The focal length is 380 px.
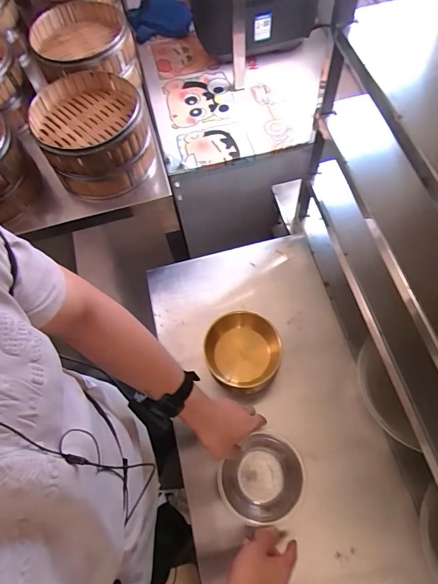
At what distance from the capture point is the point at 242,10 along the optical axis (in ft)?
3.217

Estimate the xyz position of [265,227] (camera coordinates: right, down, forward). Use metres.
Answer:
(0.147, -0.203, 1.198)

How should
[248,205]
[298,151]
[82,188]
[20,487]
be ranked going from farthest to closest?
[248,205] > [298,151] > [82,188] > [20,487]

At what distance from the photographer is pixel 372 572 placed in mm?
1249

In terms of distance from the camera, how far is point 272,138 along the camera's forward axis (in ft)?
3.363

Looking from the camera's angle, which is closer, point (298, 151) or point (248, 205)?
point (298, 151)

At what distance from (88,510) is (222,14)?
46.64 inches

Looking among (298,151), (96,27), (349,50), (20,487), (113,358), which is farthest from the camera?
(298,151)

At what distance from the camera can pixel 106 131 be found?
2.387 feet

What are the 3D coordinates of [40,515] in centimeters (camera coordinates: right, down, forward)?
(-12.6, 15.8, 26.8)

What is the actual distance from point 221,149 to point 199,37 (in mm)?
459

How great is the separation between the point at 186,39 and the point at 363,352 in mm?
1074

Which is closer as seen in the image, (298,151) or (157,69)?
(298,151)

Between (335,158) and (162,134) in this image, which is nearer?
(335,158)

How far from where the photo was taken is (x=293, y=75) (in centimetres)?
114.1

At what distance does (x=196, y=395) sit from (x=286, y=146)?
0.751m

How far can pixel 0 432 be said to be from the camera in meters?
0.235

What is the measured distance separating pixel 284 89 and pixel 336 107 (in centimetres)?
50.1

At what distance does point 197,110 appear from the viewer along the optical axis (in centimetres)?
107.8

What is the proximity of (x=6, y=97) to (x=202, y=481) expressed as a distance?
0.948 meters

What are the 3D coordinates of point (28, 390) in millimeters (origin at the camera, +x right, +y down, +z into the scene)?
(-131, 68, 260)

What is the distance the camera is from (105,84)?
0.761 meters

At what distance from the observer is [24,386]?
0.844 ft
